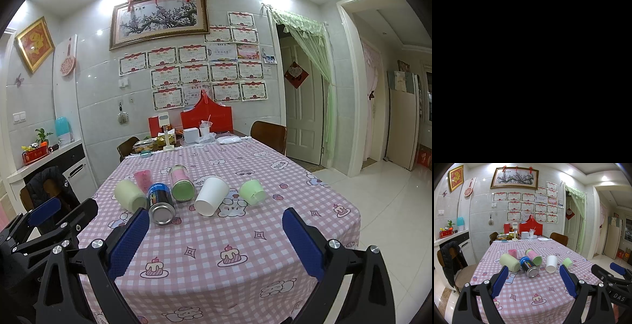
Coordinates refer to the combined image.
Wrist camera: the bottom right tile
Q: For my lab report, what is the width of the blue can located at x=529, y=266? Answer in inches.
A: 2.3 inches or so.
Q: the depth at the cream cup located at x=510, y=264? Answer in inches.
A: Estimated at 14.0 inches.
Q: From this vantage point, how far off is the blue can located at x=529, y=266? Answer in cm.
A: Close to 33.7 centimetres.
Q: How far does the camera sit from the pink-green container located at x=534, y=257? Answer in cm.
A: I'd say 43.4 centimetres.
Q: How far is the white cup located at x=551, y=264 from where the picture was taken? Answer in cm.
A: Looks like 38.1 centimetres.
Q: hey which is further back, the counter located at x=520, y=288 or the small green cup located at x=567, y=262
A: The small green cup is the farther one.
